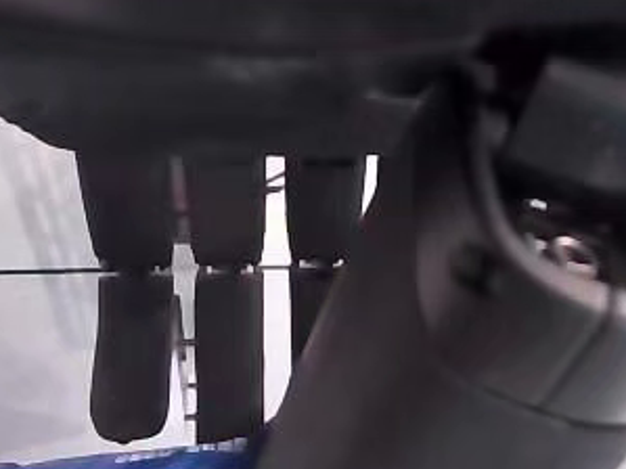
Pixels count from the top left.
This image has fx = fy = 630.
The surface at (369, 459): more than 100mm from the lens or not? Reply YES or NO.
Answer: NO
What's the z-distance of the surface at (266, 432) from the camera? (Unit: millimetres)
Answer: 117mm
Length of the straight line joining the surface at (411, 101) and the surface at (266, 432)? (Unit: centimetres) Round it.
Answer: 7cm
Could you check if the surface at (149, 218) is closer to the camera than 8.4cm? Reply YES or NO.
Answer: NO
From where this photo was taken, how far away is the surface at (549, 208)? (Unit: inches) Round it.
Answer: 2in
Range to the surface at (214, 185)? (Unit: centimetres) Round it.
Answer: 13cm
